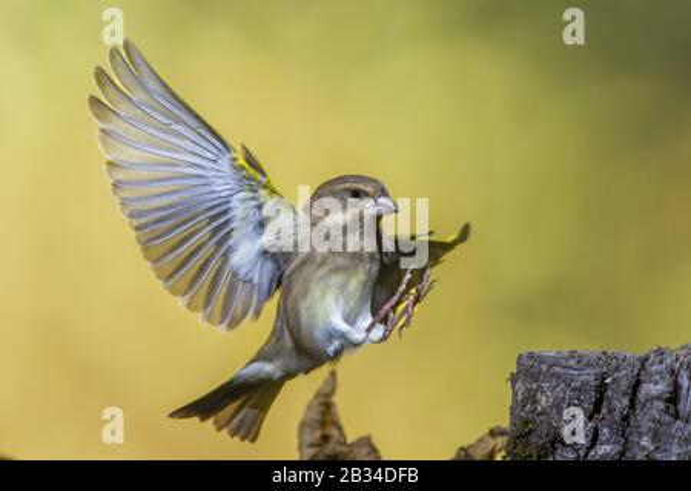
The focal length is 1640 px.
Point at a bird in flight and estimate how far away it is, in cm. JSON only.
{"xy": [240, 233], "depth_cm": 81.6}
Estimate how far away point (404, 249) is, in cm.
83.6
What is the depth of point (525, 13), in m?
1.088
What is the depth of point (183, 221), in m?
0.812
